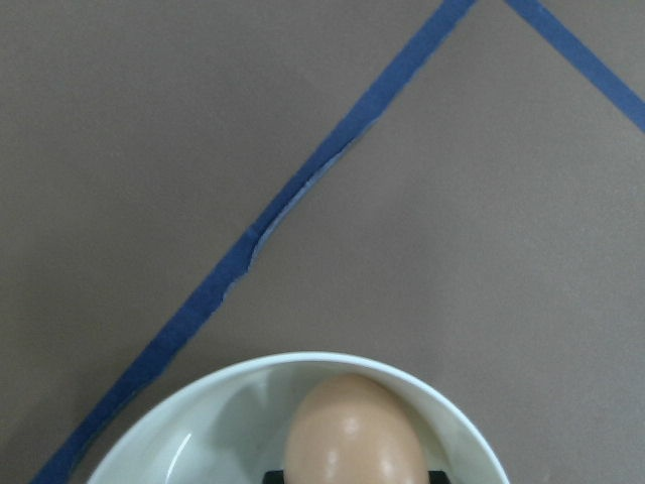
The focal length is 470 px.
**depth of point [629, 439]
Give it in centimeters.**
18.3 cm

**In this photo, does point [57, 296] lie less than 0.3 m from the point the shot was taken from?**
yes

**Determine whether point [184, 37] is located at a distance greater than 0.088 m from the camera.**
yes

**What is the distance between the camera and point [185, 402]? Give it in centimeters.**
15.2 cm

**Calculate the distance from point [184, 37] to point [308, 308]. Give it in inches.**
4.1 in

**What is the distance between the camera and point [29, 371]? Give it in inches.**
6.1 in

